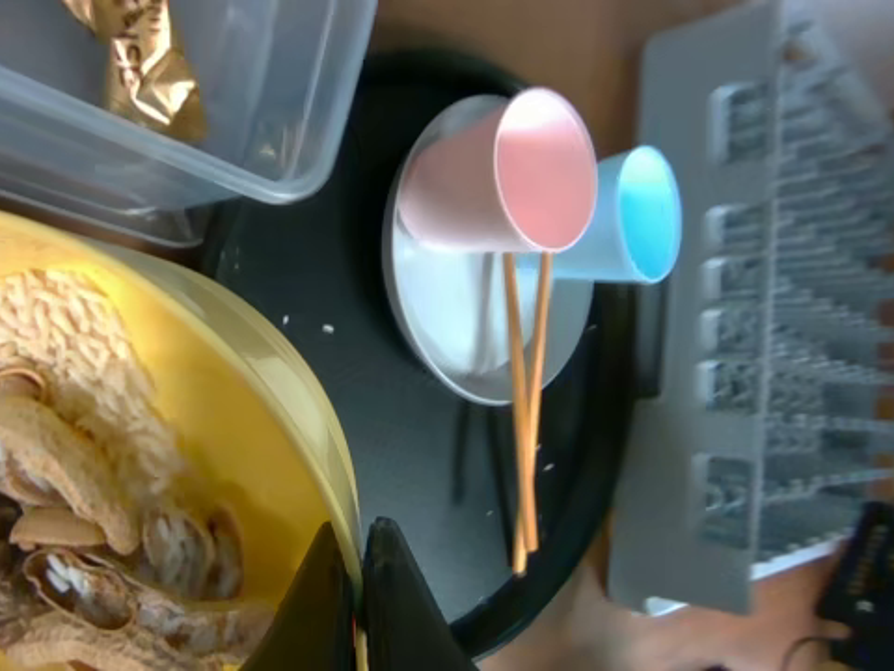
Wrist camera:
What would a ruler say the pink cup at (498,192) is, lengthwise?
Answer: About 9.5 cm
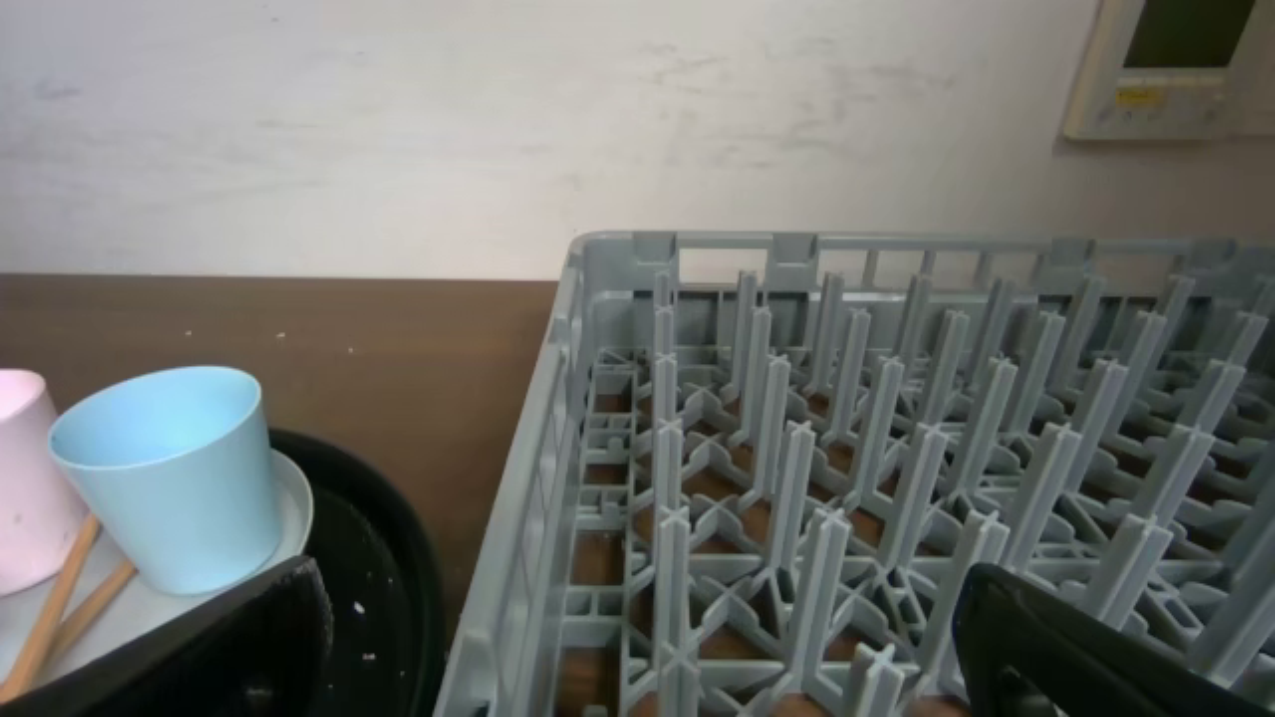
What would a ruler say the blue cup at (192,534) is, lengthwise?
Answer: About 10.0 cm
